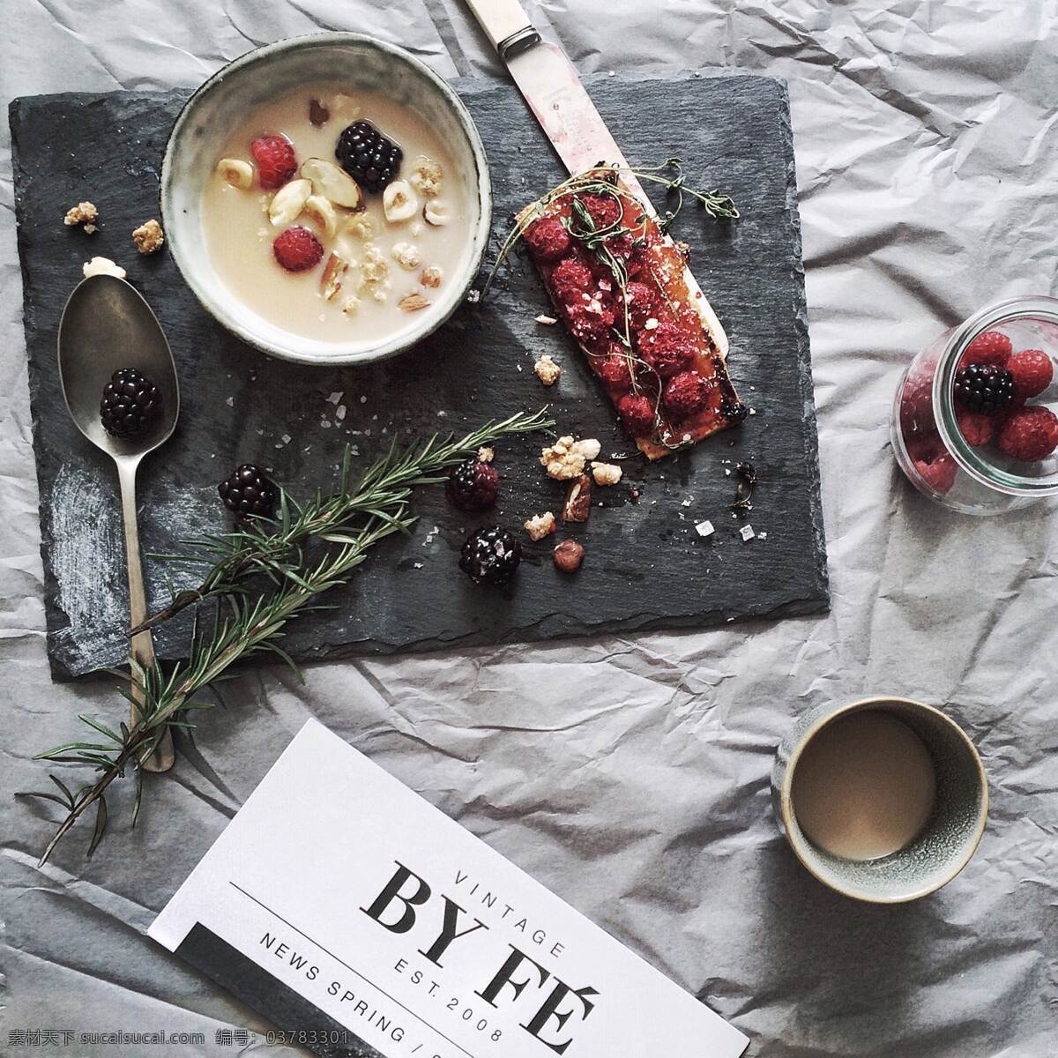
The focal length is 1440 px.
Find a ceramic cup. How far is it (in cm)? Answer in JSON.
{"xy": [936, 830], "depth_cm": 52.8}
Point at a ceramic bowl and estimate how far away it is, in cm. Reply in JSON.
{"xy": [275, 84], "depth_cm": 52.3}
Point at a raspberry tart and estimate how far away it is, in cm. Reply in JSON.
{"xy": [633, 311], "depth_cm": 54.4}
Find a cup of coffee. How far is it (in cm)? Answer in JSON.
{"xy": [879, 797], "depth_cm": 53.7}
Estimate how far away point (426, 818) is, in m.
0.547
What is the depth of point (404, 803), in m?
0.547
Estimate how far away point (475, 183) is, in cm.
52.0
